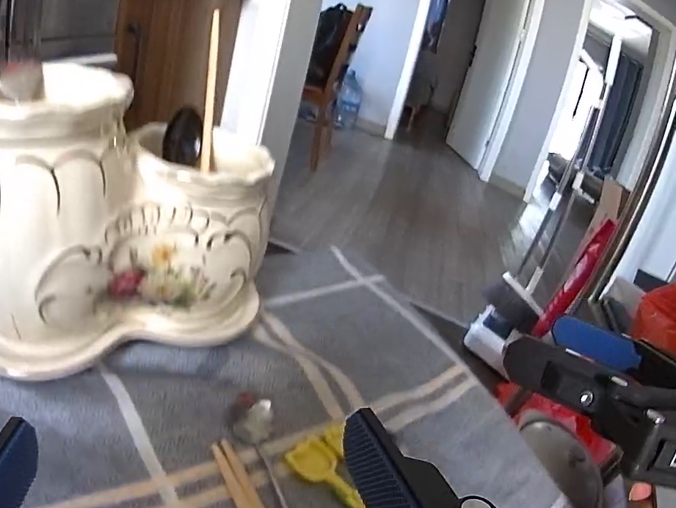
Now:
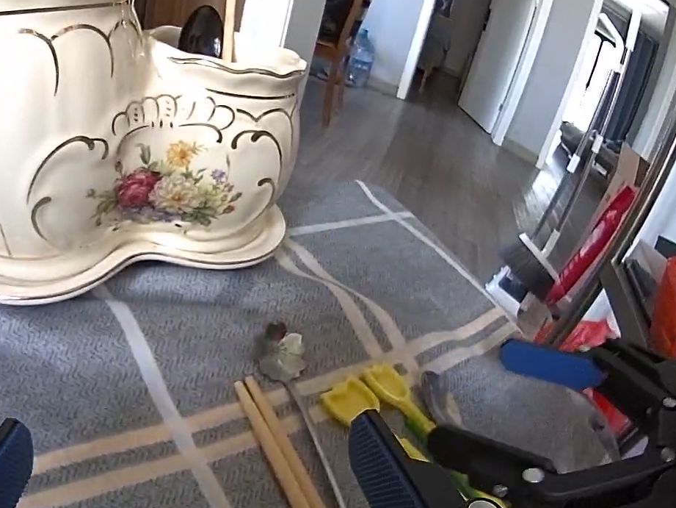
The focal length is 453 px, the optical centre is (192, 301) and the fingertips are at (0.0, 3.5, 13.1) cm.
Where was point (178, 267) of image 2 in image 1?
[163, 345]
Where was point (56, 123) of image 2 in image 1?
[59, 237]
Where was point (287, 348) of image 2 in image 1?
[256, 414]
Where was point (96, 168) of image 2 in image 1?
[93, 271]
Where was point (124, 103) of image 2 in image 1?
[115, 215]
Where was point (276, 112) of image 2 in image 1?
[246, 214]
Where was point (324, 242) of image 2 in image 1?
[295, 311]
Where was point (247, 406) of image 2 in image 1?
[221, 465]
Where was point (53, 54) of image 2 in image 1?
[54, 180]
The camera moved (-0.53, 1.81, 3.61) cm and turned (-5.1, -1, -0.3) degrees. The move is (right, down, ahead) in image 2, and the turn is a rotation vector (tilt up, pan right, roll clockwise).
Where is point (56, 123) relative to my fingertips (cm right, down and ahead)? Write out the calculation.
In image 1: (59, 237)
Lens distortion: too large to triangulate
Depth ≈ 14.0 cm
Right of the camera ≈ -4.6 cm
Down from the camera ≈ -6.0 cm
Offset = (right, down, depth) - fingertips = (-4.6, -6.0, 14.0) - (0.0, 3.5, 13.1) = (-4.6, -9.5, 0.9) cm
Would closing now pinch that exact spot? no
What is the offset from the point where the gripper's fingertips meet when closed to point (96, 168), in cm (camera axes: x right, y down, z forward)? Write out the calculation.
In image 1: (93, 271)
Lens distortion: too large to triangulate
Depth ≈ 16.0 cm
Right of the camera ≈ -3.6 cm
Down from the camera ≈ -4.9 cm
Offset = (right, down, depth) - fingertips = (-3.6, -4.9, 16.0) - (0.0, 3.5, 13.1) = (-3.6, -8.4, 2.9) cm
Would closing now pinch that exact spot? no
